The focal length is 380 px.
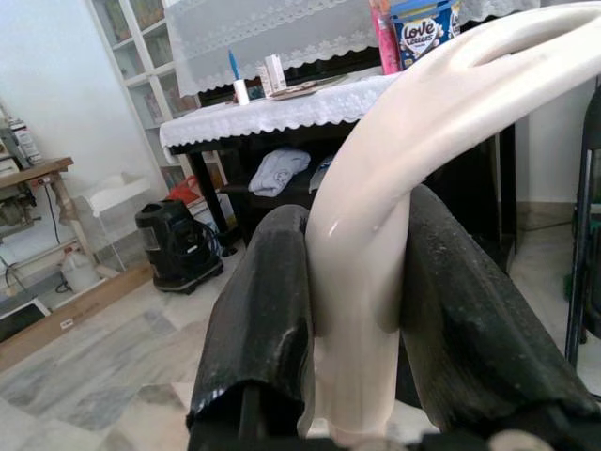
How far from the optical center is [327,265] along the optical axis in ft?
0.229

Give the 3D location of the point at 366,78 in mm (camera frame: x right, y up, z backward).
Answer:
(201, 443, -1175)

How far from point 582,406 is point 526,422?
11mm

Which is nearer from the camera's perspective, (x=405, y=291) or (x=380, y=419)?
(x=405, y=291)

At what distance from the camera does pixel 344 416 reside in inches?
3.79

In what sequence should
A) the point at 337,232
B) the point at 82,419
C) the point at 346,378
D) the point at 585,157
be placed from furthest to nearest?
1. the point at 82,419
2. the point at 585,157
3. the point at 346,378
4. the point at 337,232

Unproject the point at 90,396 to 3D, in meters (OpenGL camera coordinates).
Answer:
(-0.704, -0.585, -1.258)

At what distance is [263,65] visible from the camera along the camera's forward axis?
4.560 feet

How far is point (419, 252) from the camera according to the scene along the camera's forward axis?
66mm

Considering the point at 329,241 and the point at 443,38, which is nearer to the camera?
the point at 329,241

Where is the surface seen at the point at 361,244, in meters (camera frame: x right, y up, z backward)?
(0.010, -0.004, -0.065)

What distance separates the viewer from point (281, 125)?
135.9cm

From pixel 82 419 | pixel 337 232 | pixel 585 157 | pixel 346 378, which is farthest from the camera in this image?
pixel 82 419

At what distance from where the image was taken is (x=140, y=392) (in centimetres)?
122.3

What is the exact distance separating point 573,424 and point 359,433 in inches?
1.79

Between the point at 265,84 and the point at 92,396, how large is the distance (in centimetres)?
124.2

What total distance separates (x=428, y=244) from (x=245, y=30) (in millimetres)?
1669

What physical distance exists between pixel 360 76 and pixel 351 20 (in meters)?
0.215

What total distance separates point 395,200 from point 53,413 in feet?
5.138

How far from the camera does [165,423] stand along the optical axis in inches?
42.58

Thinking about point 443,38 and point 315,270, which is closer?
point 315,270

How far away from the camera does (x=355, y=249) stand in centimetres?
6.5

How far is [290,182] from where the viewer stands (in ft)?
4.471
